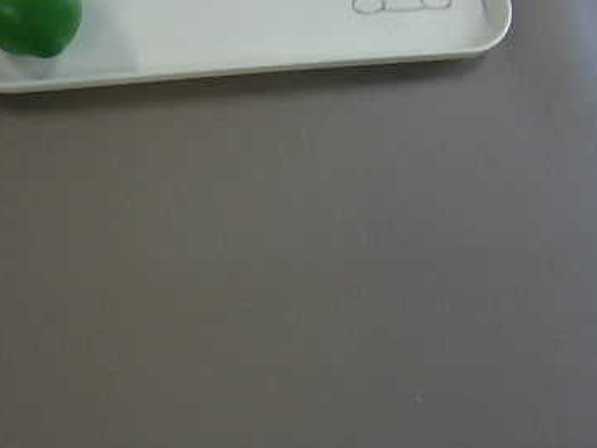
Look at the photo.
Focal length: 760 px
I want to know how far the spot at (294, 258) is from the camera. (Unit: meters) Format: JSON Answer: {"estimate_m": 0.268}
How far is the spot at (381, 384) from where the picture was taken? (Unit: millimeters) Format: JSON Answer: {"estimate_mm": 258}
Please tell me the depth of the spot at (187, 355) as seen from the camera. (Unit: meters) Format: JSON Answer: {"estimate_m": 0.251}
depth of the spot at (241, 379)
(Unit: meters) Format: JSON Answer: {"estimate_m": 0.251}
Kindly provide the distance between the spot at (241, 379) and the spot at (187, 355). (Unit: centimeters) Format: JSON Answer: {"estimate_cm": 2.0}
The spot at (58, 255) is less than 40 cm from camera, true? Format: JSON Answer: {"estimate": true}
